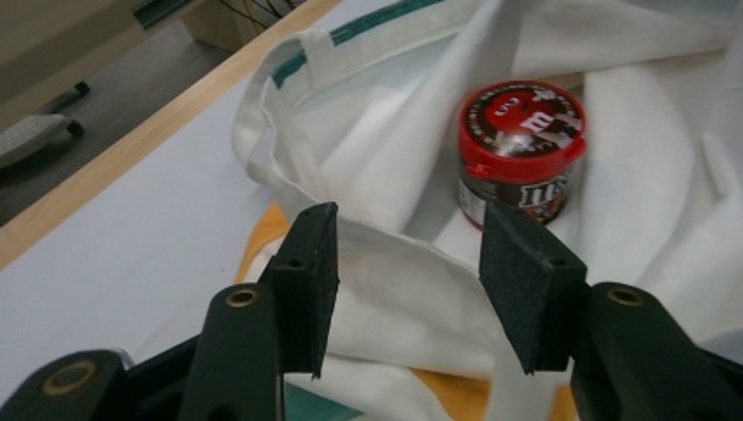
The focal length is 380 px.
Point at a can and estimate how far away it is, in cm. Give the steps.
Pixel: (523, 116)
Opposite edges: (459, 154), (580, 154)
Size in pixels = 580 - 459 = 121 px
Physical size ≈ 5.9 cm
Distance = focal length · physical size / size in pixels = 380 · 5.9 / 121 = 18.5 cm
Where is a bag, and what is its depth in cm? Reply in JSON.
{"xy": [344, 139], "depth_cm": 26.2}
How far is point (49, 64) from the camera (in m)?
1.092
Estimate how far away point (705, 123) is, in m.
0.217
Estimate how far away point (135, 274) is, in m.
0.285
